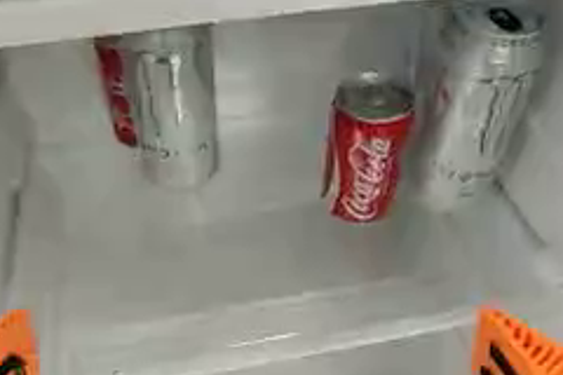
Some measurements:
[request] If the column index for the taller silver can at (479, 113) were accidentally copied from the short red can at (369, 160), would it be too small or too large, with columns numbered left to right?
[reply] too small
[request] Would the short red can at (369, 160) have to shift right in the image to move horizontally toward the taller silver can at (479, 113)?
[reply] yes
